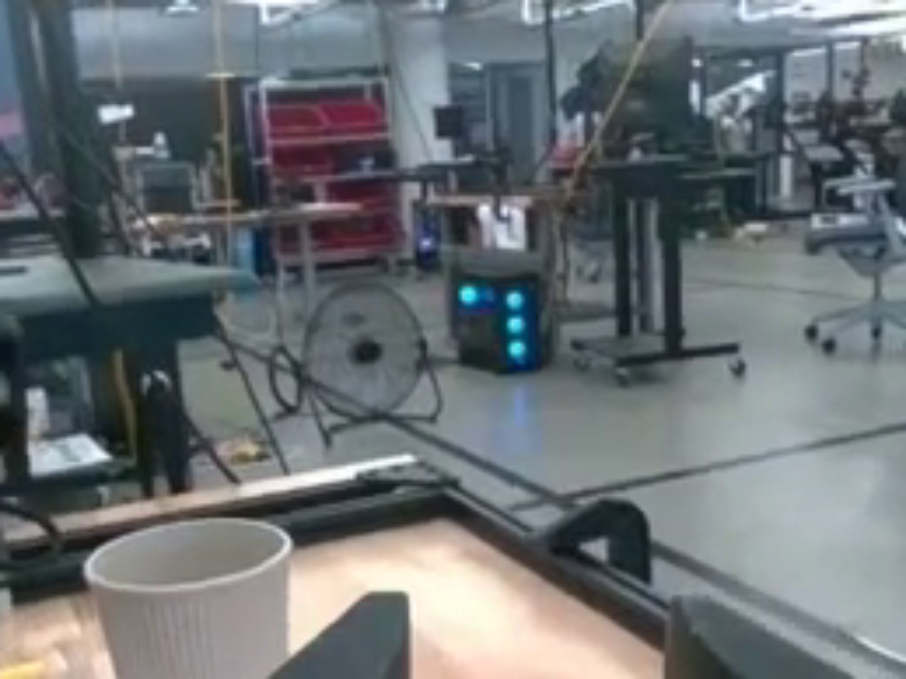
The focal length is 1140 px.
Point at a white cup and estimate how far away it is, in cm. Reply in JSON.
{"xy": [162, 645], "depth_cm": 42.8}
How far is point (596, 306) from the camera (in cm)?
543.0
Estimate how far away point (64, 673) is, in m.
0.598
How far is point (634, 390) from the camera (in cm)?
470.2
